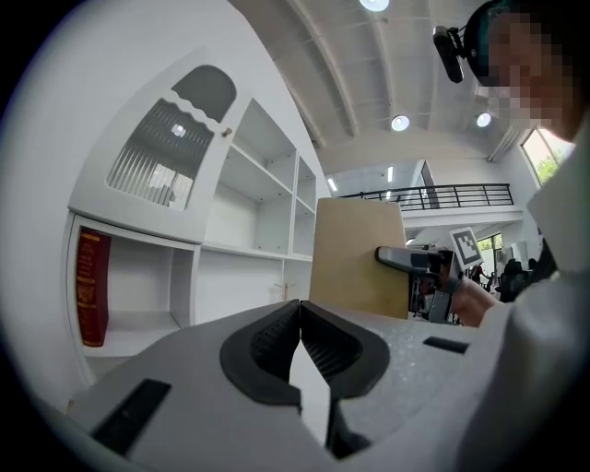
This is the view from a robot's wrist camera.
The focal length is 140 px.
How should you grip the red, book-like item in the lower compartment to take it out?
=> By its spine, gently from both sides
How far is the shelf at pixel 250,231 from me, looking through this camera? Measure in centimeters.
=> About 74.4 cm
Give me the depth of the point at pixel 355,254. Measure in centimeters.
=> About 20.4 cm
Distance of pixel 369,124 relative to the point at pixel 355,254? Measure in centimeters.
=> About 583.6 cm
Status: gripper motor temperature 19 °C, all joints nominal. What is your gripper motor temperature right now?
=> 19 °C
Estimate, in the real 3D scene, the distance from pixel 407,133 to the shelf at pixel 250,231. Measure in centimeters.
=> About 632.3 cm
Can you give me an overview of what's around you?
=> I'm facing a white shelving unit against a white wall, with one cabinet door and several open compartments. A person on the right, wearing a head-mounted device, is holding a gripper near a tan, board-like object. Behind them is a large bright room with ceiling lights and a balcony with a dark railing.
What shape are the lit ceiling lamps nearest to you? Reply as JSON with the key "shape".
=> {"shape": "round"}
